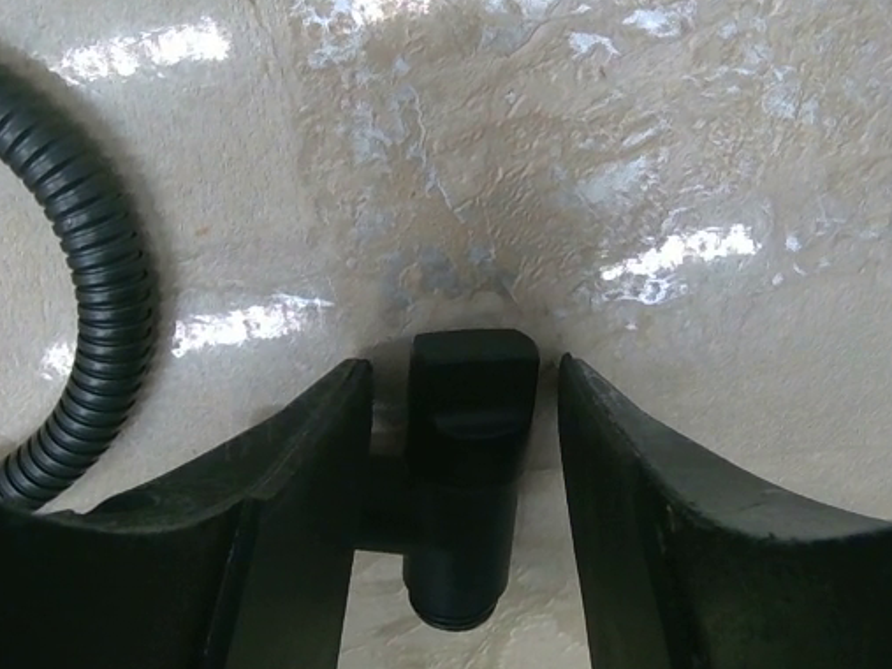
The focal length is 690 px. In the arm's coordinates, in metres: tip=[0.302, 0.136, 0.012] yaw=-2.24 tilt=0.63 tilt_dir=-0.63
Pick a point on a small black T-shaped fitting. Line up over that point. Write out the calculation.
Small black T-shaped fitting: at (467, 456)
Spot straight below the gripper: (461, 374)
Offset right in the image ≈ 0.002 m
Offset up in the image ≈ -0.010 m
Image right, in the arm's axes = (cos(yaw), sin(yaw)) = (cos(-2.24), sin(-2.24)) = (-0.620, -0.784)
Image up, in the arm's axes = (-sin(yaw), cos(yaw)) = (0.784, -0.620)
Move = offset right · image right + offset up · image up = 0.002 · (-0.620, -0.784) + (-0.010) · (0.784, -0.620) = (-0.009, 0.005) m
New position = tip + move = (0.302, 0.136) + (-0.009, 0.005) = (0.293, 0.141) m
Length of the move = √((-0.009)² + 0.005²) = 0.010 m
Lined up before the move (within 0.02 m)? 0.010 < 0.02, so yes
